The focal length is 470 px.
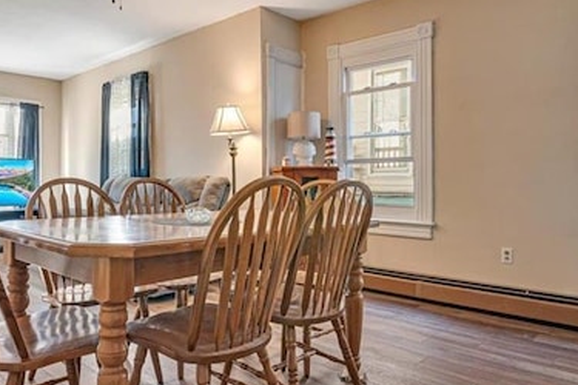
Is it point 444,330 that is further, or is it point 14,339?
point 444,330

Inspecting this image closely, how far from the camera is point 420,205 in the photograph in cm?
400

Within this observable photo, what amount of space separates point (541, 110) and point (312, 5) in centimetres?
203

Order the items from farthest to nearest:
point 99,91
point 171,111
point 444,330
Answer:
point 99,91 > point 171,111 > point 444,330

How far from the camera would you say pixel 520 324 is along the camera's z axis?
3.42m

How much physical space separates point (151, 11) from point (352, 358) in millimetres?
3559

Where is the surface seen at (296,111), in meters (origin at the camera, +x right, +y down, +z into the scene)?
(0.05, -0.76, 4.37)

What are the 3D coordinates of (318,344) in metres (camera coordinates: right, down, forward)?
(0.15, 0.88, 2.83)

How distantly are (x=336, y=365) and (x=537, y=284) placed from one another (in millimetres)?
1740

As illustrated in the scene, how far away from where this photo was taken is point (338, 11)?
4393 mm

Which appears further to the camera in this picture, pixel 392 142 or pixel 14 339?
pixel 392 142

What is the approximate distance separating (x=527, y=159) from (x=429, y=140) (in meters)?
0.70

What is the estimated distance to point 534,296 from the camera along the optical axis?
137 inches

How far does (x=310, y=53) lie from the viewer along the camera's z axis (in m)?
4.58

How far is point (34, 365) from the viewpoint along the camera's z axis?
4.23 feet

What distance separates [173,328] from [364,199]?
0.94 m

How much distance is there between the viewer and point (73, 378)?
5.67ft

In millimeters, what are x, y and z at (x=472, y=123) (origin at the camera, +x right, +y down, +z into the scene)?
(1348, -525, 3738)

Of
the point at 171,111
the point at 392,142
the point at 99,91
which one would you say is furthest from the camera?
the point at 99,91

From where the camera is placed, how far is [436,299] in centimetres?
386

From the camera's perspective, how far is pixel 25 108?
21.1 feet

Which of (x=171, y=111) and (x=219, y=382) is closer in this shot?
(x=219, y=382)

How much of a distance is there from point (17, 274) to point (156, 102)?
3.87m
